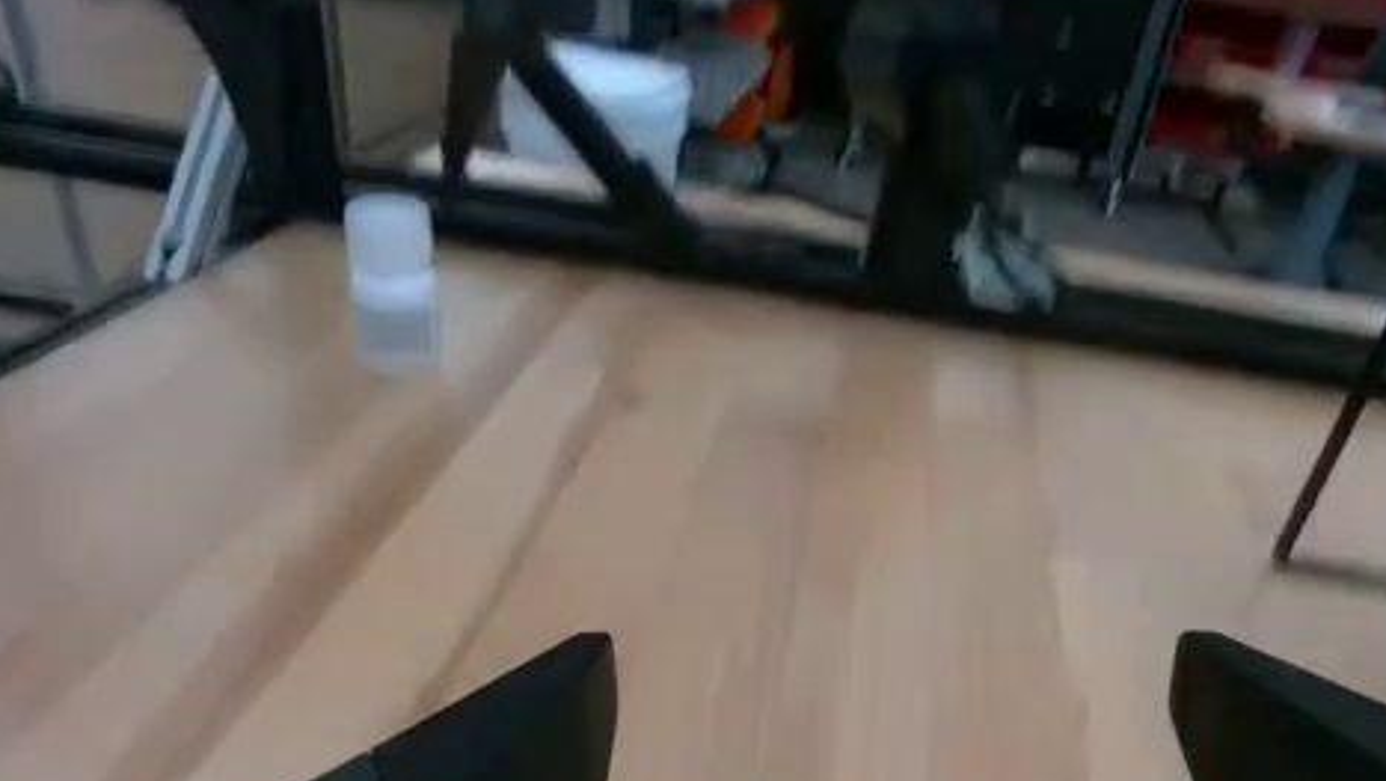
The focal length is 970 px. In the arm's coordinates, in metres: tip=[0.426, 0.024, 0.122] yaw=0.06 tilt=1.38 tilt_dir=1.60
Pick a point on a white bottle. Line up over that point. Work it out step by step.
White bottle: at (390, 218)
Going straight down, the gripper lands: below the picture
Error right in the picture ≈ -0.173 m
Error up in the picture ≈ 0.310 m
Picture right, in the arm's axes = (cos(yaw), sin(yaw)) = (cos(0.06), sin(0.06)) = (0.998, 0.060)
Picture up, in the arm's axes = (-sin(yaw), cos(yaw)) = (-0.060, 0.998)
Move = error right · picture right + error up · picture up = -0.173 · (0.998, 0.060) + 0.310 · (-0.060, 0.998) = (-0.191, 0.299) m
Goal = tip + move = (0.426, 0.024) + (-0.191, 0.299) = (0.235, 0.323) m
Distance to move = √((-0.191)² + 0.299²) = 0.355 m
Lined up before the move (within 0.02 m)? 0.355 ≥ 0.02, so no
